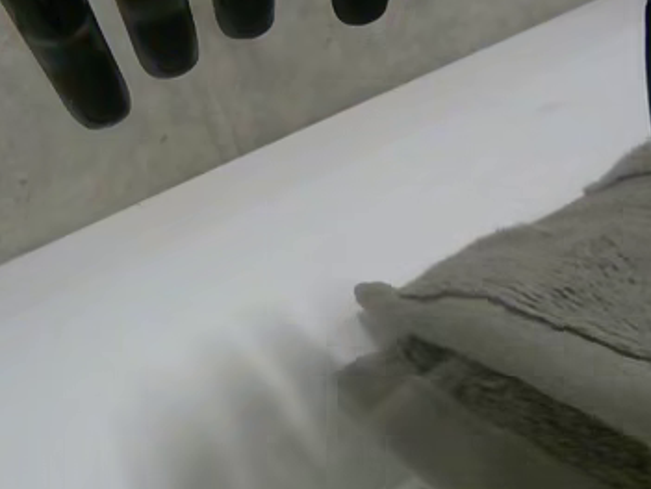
Quick one: depth of the spot at pixel x=485, y=39?
1) 18.4 cm
2) 9.5 cm
3) 68.2 cm
4) 35.4 cm
3
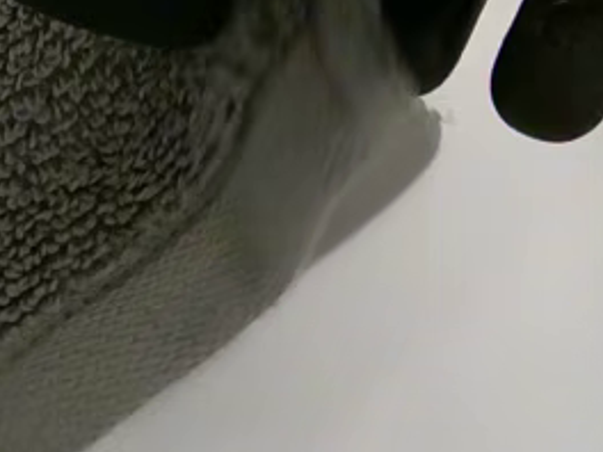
Quick one: depth of the spot at pixel x=517, y=382?
1) 32.0 cm
2) 61.4 cm
1
